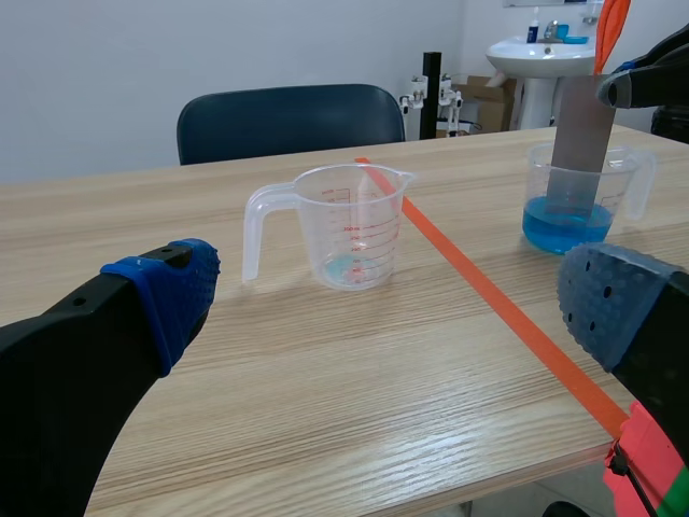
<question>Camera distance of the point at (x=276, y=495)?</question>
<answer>about 20.9cm</answer>
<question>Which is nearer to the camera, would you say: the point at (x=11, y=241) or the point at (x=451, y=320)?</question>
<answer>the point at (x=451, y=320)</answer>
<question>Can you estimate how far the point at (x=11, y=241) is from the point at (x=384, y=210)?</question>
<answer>about 41.2cm</answer>
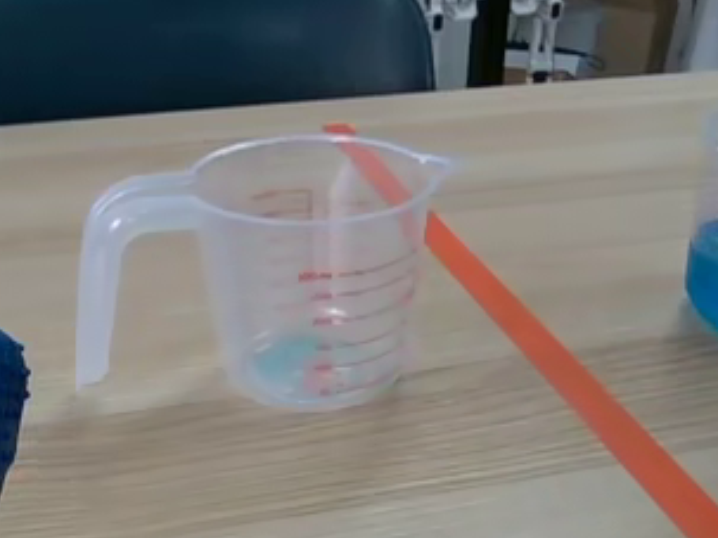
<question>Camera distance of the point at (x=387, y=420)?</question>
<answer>about 35.5cm</answer>
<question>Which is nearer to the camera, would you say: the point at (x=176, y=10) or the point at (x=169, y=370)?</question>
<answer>the point at (x=169, y=370)</answer>
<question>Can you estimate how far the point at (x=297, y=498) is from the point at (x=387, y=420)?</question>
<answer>about 5.8cm</answer>
